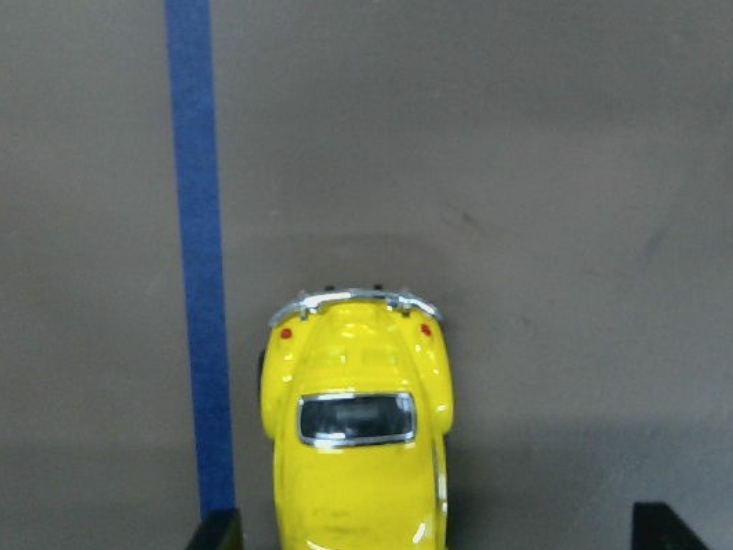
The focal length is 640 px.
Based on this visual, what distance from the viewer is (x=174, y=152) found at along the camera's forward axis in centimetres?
16.1

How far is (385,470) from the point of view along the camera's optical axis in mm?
140

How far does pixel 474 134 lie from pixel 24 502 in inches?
6.49

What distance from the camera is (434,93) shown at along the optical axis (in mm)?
156

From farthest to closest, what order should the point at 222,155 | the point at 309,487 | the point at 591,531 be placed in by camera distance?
the point at 591,531, the point at 222,155, the point at 309,487

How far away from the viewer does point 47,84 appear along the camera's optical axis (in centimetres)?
15.7

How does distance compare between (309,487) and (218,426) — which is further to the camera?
(218,426)

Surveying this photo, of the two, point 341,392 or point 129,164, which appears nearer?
point 341,392

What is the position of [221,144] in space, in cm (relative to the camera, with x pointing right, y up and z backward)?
(-3.6, 3.3, -16.0)

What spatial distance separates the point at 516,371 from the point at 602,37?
8.8cm

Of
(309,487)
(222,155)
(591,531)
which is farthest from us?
(591,531)

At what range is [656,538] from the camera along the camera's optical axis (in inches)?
5.09

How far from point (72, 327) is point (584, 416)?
5.64 inches

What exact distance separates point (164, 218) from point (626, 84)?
12.0 cm

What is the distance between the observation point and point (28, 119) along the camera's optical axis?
160mm

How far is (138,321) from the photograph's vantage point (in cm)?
17.3

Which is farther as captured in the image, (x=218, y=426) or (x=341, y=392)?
(x=218, y=426)

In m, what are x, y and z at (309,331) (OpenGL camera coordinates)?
(-0.013, -0.013, -0.149)

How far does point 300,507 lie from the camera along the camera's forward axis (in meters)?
0.14

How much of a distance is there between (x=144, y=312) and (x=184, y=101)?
5.6 centimetres

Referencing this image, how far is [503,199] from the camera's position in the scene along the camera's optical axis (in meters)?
0.16

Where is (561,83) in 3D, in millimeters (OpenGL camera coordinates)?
(48, 47, -155)

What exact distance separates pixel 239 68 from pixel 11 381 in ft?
0.35
